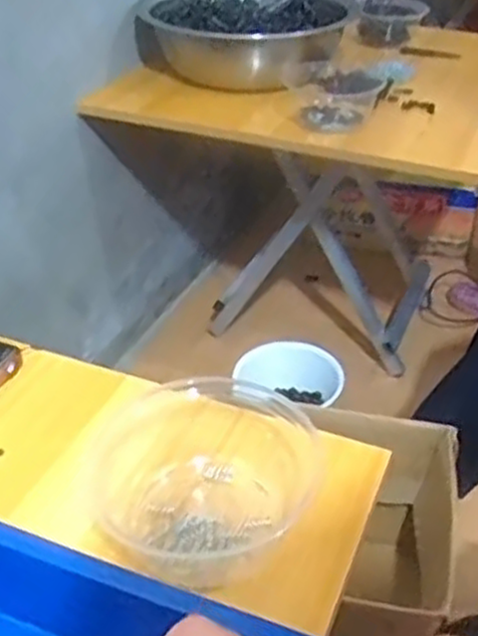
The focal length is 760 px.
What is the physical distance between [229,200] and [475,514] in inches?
33.82

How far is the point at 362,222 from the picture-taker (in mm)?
1723

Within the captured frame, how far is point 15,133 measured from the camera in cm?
101.8

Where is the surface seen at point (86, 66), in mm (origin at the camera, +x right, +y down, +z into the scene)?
(-229, -377, 1131)

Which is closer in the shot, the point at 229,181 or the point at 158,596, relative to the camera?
the point at 158,596

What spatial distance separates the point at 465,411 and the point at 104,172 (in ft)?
2.20

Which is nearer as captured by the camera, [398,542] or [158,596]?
[158,596]

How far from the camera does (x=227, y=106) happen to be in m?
1.08

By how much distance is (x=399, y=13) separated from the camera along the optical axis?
4.240 ft

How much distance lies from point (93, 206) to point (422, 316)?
2.154ft

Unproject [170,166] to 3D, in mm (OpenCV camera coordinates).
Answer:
(-145, -323, 1618)

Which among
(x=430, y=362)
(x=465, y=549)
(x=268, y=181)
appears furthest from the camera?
(x=268, y=181)

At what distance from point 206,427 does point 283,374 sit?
29.37 inches

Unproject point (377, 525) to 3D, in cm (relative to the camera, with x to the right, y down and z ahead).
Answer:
(19.3, 28.5, 107.1)

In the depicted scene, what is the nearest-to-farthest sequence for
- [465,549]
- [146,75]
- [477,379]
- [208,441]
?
[208,441] < [477,379] < [465,549] < [146,75]

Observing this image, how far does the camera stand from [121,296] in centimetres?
137.2

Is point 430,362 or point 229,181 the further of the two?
point 229,181

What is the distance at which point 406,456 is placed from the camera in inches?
37.46

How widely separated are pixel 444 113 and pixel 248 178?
1.976ft

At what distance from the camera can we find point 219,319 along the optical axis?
146.4cm

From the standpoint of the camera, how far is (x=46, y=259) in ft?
3.83

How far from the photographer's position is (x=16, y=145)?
3.378ft
